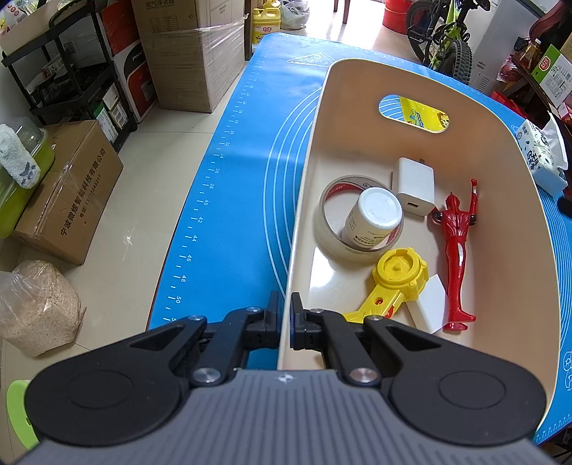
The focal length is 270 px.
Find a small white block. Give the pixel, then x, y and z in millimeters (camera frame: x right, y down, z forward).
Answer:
[431, 304], at (128, 61, 207)

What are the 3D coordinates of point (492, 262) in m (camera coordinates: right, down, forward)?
(0.206, 0.028, 0.209)

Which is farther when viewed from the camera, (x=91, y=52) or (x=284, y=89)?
(x=91, y=52)

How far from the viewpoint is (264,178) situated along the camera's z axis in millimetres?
274

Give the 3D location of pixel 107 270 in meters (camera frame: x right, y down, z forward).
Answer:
(-0.534, 0.106, 0.663)

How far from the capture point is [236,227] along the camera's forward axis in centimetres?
24.9

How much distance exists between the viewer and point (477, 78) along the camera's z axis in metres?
1.03

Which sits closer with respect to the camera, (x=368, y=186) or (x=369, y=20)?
(x=368, y=186)

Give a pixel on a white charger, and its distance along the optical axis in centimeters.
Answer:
(414, 186), 25.4 centimeters

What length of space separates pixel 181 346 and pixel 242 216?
0.20 metres

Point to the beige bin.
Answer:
[508,222]

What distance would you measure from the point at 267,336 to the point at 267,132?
26.4 cm

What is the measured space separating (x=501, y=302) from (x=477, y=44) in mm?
1527

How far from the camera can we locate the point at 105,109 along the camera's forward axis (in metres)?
0.69

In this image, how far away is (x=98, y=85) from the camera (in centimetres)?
60.1

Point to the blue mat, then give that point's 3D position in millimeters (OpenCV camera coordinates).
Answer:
(247,172), at (-42, -67, 276)

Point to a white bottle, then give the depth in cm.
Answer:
(374,218), 19.3 cm

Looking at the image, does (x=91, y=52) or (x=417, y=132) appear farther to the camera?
(x=91, y=52)

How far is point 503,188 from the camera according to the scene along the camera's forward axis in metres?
0.20

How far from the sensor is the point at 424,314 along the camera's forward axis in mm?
202

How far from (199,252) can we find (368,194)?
156 mm

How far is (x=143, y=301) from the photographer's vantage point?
64.1cm
